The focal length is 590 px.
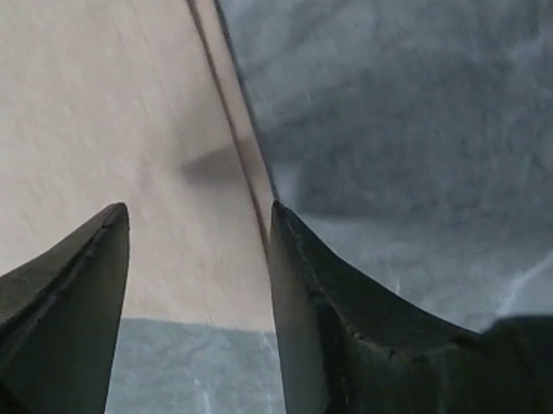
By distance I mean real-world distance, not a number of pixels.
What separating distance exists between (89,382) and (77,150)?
0.268ft

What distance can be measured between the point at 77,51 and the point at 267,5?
5.6 centimetres

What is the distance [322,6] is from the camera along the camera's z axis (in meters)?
0.13

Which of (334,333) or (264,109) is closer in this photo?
(334,333)

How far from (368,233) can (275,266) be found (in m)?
0.03

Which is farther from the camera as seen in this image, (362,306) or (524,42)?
(524,42)

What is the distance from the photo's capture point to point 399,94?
0.13 meters

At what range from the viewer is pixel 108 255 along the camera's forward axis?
124 millimetres

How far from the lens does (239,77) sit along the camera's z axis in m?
0.14

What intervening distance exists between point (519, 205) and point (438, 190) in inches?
0.70

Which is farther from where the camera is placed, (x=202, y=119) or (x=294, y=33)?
(x=202, y=119)

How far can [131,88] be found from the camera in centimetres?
15.2

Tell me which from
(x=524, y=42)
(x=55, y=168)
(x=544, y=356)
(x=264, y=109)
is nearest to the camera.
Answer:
(x=544, y=356)

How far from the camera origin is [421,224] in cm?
15.0

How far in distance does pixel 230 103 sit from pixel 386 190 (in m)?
0.04

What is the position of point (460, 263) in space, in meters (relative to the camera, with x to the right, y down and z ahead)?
(0.046, 0.014, 0.153)

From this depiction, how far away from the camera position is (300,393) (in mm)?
99

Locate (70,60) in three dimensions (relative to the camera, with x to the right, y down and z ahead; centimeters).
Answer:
(-5.6, -4.0, 15.2)

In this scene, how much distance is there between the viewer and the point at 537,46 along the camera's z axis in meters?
0.12

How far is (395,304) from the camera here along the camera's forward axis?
0.291 ft

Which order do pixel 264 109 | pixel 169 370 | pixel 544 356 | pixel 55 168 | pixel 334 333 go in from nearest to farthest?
pixel 544 356 → pixel 334 333 → pixel 264 109 → pixel 55 168 → pixel 169 370

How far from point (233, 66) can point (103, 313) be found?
0.213 feet

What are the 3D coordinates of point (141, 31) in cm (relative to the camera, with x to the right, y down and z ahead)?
(-3.4, -4.4, 14.1)
